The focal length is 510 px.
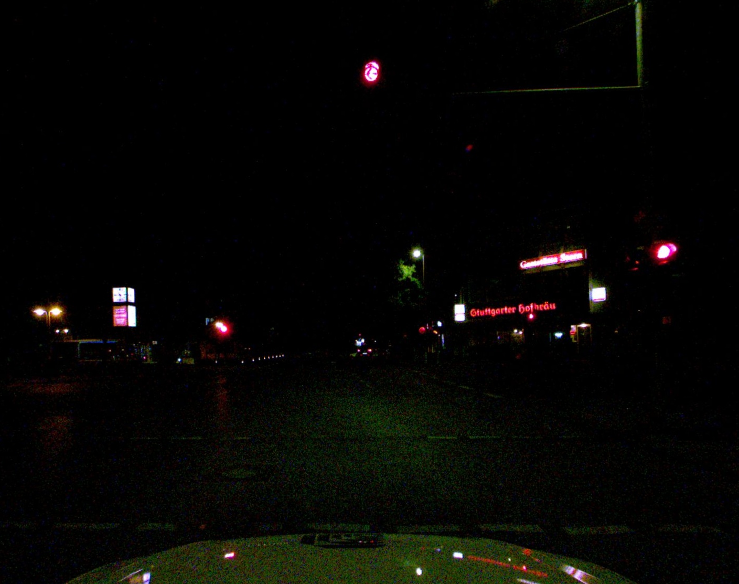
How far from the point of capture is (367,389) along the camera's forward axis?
17164 millimetres

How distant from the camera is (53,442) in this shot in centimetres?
800

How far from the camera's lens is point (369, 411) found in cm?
1133

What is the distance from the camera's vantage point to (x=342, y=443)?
7621mm

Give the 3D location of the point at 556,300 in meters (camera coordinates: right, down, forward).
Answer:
(12.70, 0.64, 35.85)

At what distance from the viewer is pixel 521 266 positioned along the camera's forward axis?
37559mm

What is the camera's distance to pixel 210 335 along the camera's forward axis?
42259 mm

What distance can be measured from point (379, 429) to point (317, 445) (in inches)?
69.3

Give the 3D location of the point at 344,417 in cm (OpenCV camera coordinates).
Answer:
(-52, 253, 1019)

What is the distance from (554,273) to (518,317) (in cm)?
476

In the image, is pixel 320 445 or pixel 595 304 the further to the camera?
pixel 595 304

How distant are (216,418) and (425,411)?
4.62m

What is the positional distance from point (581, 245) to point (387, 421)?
29.0 metres

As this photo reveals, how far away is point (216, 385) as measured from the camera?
799 inches

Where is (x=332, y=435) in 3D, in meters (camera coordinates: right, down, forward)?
(-0.61, 2.34, 8.23)

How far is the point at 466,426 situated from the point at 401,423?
3.91ft

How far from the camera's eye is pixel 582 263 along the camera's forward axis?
34.6 meters

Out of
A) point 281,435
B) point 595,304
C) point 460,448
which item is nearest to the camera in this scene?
point 460,448

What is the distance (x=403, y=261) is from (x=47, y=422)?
30132mm

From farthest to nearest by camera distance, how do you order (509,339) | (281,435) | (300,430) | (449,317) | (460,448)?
(449,317)
(509,339)
(300,430)
(281,435)
(460,448)

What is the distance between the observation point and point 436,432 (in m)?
8.63

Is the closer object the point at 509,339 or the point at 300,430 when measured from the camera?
the point at 300,430

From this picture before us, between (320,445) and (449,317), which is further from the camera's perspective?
(449,317)
